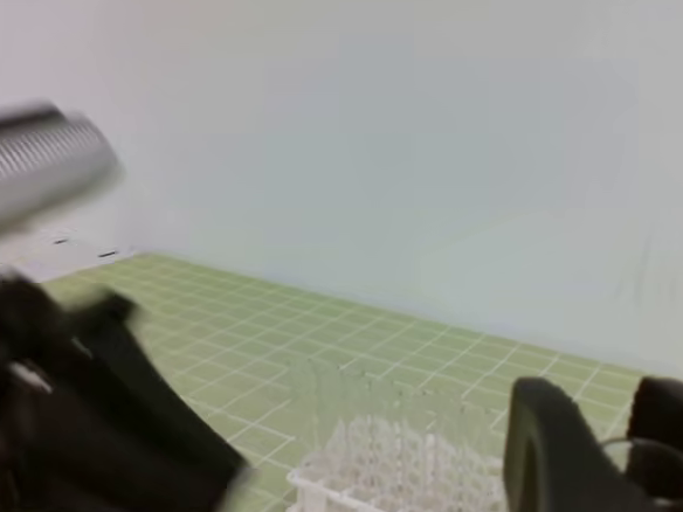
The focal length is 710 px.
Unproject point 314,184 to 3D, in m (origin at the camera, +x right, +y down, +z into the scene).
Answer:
(-0.037, -0.097, 0.959)

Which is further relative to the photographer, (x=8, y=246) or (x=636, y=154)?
(x=8, y=246)

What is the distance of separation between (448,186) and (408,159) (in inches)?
2.36

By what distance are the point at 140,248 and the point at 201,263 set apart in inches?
5.13

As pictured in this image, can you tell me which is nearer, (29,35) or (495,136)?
(495,136)

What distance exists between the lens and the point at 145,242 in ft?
3.831

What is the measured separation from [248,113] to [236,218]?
6.14 inches

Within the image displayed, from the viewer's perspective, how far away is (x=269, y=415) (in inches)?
26.61

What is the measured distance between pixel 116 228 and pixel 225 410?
2.003 ft

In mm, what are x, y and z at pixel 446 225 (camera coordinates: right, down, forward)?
(128, -38, 873)

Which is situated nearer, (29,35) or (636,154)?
(636,154)

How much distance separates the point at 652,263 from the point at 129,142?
0.773 metres

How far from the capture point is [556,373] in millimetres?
784

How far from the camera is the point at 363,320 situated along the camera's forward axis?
3.014 feet

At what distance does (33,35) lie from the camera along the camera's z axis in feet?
3.810

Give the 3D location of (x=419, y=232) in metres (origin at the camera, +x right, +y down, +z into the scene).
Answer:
(0.098, -0.030, 0.896)

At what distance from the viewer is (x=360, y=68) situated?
2.856ft

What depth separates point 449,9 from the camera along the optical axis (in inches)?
31.03

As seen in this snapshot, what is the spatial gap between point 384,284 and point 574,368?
268 mm

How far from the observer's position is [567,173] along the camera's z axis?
2.530ft

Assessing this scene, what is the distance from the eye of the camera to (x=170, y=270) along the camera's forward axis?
108.8 cm
